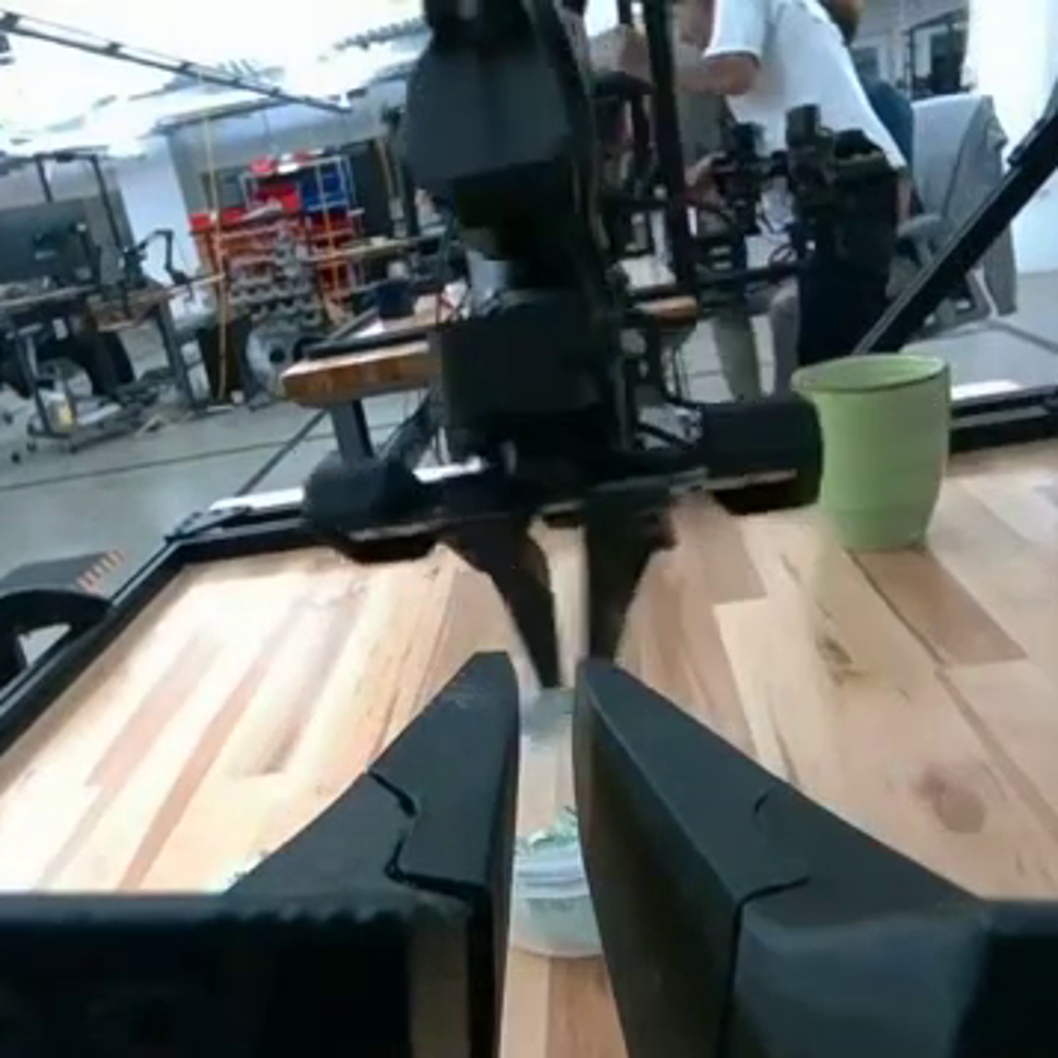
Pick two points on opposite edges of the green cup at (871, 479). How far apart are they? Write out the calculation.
Physical span ≈ 11.9 cm
Edge pixels: (871, 357), (871, 549)
Span in pixels = 549 − 357 = 192 px
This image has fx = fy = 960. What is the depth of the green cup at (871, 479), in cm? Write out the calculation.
Depth = focal length × physical span / span in pixels = 960 × 11.9 / 192 = 59.5 cm
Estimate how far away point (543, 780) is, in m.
0.430
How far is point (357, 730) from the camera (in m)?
0.503
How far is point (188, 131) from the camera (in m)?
4.710
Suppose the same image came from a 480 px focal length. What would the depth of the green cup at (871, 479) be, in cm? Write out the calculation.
Depth = focal length × physical span / span in pixels = 480 × 11.9 / 192 = 29.8 cm
